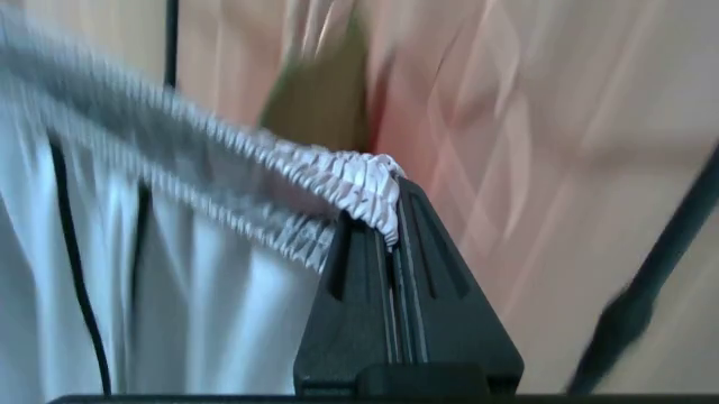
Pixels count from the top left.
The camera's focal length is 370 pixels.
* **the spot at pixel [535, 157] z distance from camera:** 20 in
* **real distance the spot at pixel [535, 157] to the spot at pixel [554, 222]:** 4 in
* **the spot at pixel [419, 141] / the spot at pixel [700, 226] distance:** 15 in
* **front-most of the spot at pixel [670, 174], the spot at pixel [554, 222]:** the spot at pixel [670, 174]
